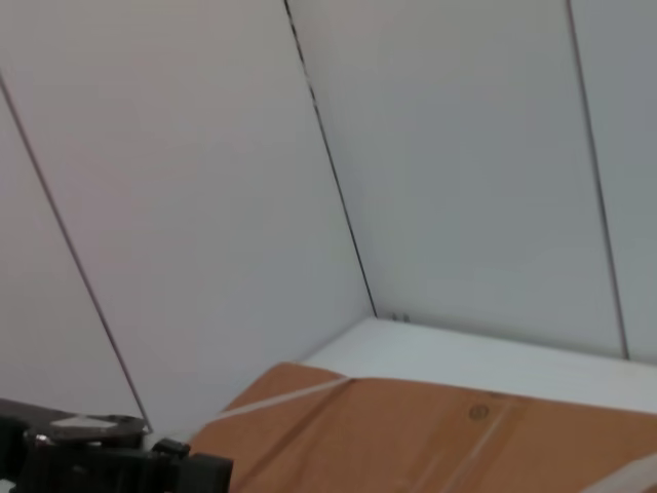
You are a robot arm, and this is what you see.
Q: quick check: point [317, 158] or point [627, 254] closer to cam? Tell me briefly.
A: Going with point [627, 254].
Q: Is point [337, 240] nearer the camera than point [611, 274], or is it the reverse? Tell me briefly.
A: Point [611, 274] sits closer.
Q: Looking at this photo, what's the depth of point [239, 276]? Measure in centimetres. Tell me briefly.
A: 91.3 centimetres, roughly.
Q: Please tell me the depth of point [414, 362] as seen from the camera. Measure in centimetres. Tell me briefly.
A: Its depth is about 87.1 centimetres.
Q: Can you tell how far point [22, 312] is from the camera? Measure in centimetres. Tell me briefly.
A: I'd say 72.6 centimetres.
